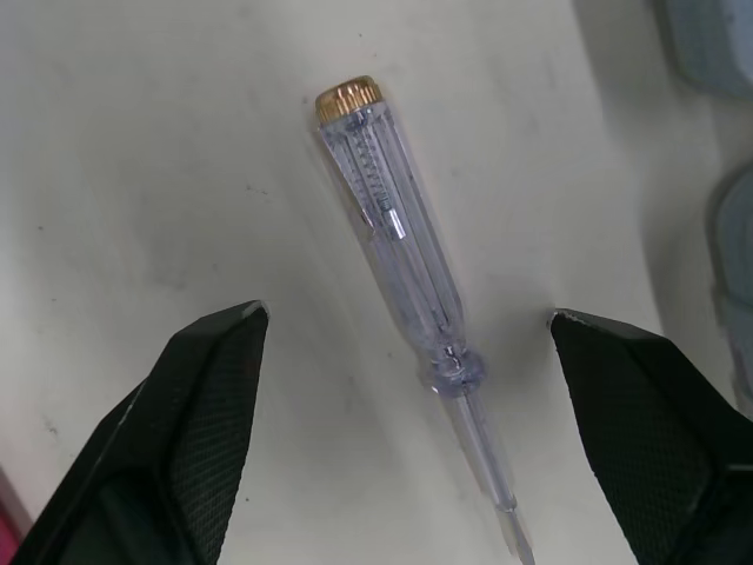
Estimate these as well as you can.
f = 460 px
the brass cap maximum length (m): 0.013
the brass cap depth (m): 0.087
